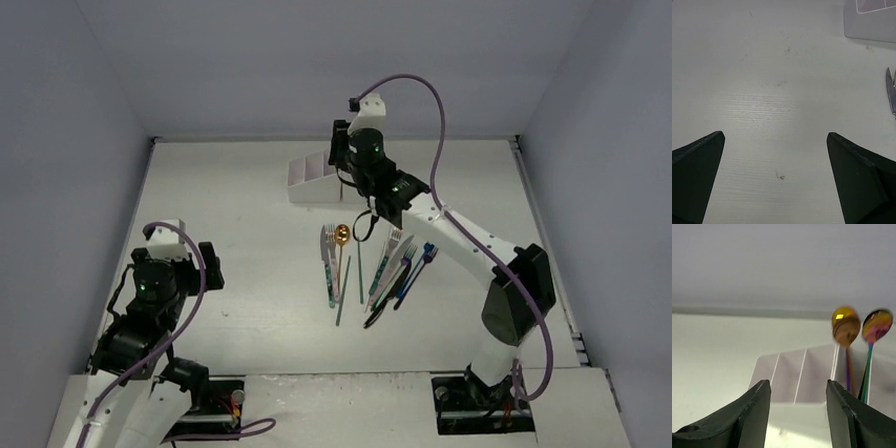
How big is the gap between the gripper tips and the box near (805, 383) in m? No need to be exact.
0.21 m.
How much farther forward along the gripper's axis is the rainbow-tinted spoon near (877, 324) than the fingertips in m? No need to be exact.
0.14 m.
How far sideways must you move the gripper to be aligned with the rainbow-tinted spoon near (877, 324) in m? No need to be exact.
Right 0.10 m.
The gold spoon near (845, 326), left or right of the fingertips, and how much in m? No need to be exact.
Right 0.06 m.
